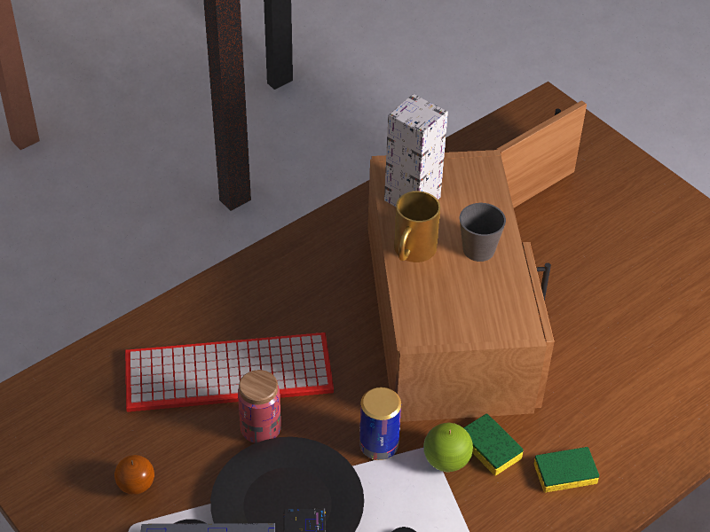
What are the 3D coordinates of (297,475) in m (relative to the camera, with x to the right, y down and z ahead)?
(-0.095, 0.347, 2.255)

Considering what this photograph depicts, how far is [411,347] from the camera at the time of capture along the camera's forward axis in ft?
7.27

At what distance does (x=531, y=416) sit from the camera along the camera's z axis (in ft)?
7.72

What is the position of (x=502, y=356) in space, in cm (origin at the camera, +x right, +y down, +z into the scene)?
(24.2, 14.9, 223.2)

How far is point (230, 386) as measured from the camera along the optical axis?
236.8 cm

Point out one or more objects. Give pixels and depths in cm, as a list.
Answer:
- jar (259, 406): 222.5 cm
- keyboard (224, 371): 238.7 cm

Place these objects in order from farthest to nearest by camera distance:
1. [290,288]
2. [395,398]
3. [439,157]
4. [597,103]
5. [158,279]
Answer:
1. [597,103]
2. [158,279]
3. [290,288]
4. [439,157]
5. [395,398]

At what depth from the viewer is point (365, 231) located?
2646mm

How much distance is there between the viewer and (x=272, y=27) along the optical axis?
3800mm

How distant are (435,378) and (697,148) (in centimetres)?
184.8

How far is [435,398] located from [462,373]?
76mm

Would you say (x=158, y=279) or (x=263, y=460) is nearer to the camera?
(x=263, y=460)

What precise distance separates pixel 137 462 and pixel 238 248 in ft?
4.53

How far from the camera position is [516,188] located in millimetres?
2654

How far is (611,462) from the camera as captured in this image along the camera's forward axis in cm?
229.0

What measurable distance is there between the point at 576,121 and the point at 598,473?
0.74 metres

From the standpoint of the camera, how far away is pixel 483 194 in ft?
8.07
